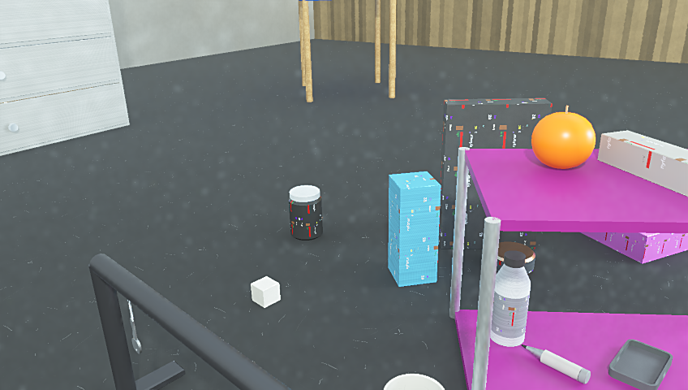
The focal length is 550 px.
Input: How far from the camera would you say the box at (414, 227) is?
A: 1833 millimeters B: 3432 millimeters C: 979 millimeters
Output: C
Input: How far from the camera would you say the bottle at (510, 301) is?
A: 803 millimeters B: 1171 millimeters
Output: A
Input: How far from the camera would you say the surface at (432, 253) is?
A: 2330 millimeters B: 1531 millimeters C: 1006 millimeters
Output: C
